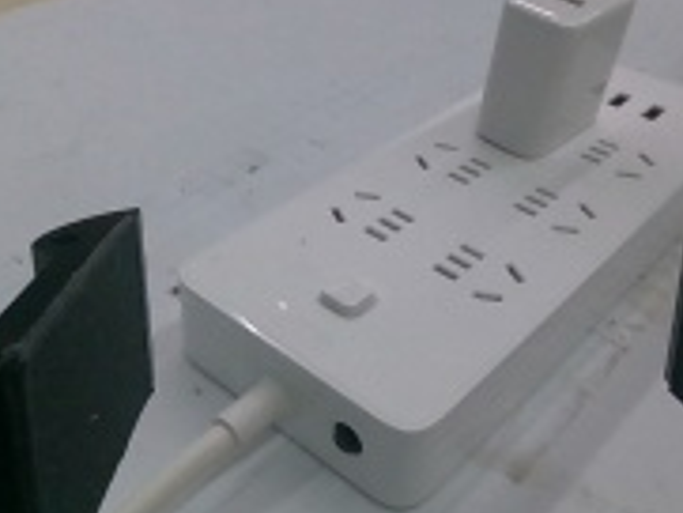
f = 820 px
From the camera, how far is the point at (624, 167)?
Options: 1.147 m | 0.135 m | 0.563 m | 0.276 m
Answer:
0.276 m
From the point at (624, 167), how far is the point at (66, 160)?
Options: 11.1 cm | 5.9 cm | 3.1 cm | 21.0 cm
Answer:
21.0 cm
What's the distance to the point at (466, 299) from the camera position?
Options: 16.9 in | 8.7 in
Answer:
8.7 in
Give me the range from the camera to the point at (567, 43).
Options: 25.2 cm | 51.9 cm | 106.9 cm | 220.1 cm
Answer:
25.2 cm
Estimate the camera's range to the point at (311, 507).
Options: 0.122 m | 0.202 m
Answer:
0.202 m
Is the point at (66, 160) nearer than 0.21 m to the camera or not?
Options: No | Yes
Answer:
No
